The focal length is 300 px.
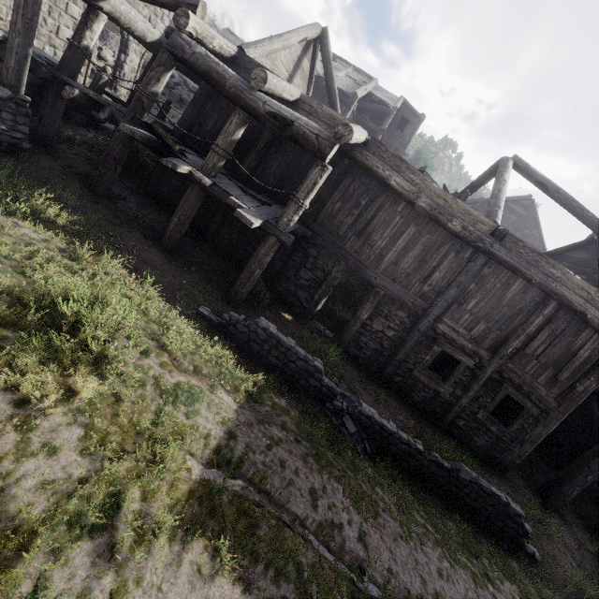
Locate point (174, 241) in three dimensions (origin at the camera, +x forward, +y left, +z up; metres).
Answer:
(7.96, 3.32, 1.55)

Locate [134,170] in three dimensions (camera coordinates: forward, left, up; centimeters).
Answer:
(1035, 571, 445)

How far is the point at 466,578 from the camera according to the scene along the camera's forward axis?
17.1 ft

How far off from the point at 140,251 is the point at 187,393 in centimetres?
421

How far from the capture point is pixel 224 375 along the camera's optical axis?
556 cm

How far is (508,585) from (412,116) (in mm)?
27411

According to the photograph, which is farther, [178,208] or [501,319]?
[501,319]

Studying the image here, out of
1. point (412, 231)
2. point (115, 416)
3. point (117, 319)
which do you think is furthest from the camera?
point (412, 231)

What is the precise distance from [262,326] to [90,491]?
3.93 m

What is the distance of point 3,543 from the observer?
8.18 feet

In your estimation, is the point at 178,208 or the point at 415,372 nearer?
the point at 178,208

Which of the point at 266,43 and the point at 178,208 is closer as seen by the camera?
the point at 178,208

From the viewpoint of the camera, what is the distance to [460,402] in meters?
9.55

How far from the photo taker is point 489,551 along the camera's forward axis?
6207 mm

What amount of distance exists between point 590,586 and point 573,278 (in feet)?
24.5

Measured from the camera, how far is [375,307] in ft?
31.2

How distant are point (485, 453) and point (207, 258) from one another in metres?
11.0

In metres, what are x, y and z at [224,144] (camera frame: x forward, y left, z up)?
(7.10, 1.79, 3.67)

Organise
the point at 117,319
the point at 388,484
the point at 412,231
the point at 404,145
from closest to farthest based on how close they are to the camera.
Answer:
the point at 117,319
the point at 388,484
the point at 412,231
the point at 404,145

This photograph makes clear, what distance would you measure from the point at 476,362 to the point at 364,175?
21.7 ft

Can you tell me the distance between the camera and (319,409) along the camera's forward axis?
6.59m

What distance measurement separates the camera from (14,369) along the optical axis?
3404 millimetres

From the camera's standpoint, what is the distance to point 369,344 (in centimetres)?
976
